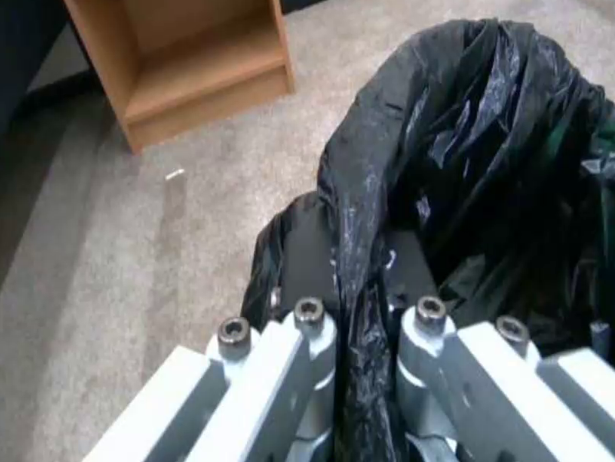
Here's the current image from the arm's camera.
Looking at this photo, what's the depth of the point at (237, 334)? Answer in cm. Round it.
about 9 centimeters

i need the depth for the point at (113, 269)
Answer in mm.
about 668 millimeters

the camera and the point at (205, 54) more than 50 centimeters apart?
yep

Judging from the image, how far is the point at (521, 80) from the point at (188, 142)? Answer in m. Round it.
about 0.80 meters

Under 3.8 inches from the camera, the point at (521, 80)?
nope

